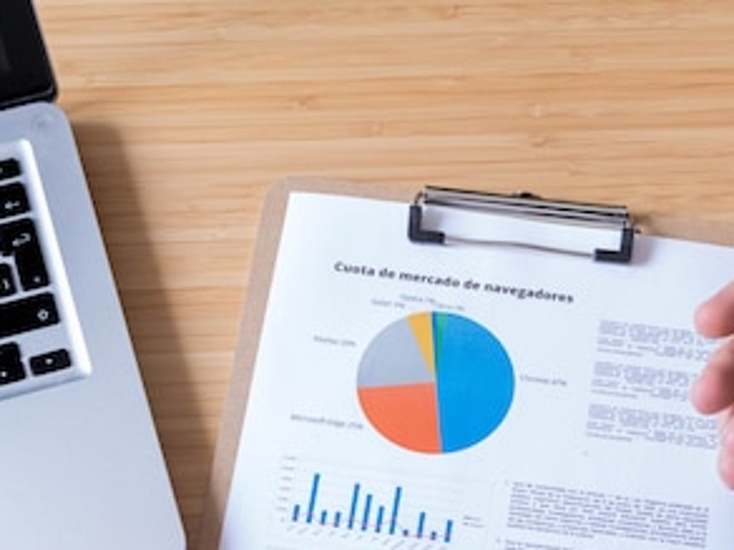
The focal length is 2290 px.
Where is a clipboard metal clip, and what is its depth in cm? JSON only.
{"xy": [529, 217], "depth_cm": 94.4}
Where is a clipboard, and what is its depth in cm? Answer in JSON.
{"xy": [436, 541], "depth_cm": 90.9}
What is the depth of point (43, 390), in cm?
90.7
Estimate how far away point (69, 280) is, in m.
0.918
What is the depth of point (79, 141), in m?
0.963
